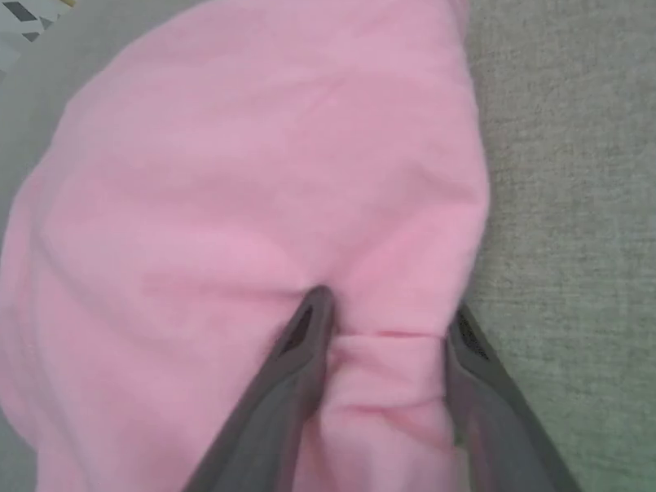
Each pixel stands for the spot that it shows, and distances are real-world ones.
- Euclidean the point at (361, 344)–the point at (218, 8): 12 cm
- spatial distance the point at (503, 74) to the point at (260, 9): 8 cm
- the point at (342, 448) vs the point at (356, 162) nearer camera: the point at (342, 448)
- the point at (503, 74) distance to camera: 11 cm
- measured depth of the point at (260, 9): 13 cm
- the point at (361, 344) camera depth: 10 cm
